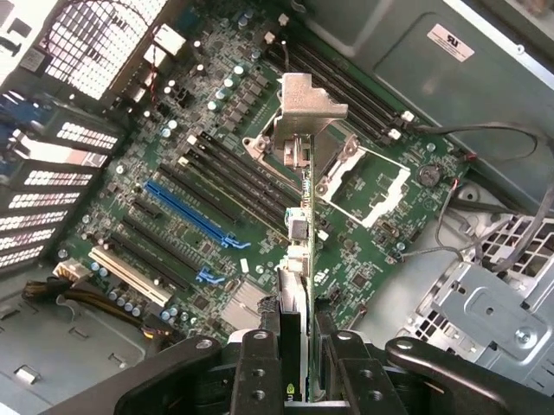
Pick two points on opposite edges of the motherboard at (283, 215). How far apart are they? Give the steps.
True span ≈ 28.8 cm
Opposite edges: (137, 115), (382, 283)
Span in the image = √((382 − 137)² + (283 − 115)²) = 297 px
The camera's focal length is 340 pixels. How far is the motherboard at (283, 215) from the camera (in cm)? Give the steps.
Distance from the camera = focal length × true span / span in the image = 340 × 28.8 / 297 = 33.0 cm
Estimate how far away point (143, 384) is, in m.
0.081
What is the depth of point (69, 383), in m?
0.231
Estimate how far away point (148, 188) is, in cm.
32.0
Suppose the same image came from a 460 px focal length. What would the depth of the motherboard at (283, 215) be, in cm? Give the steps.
Distance from the camera = focal length × true span / span in the image = 460 × 28.8 / 297 = 44.6 cm
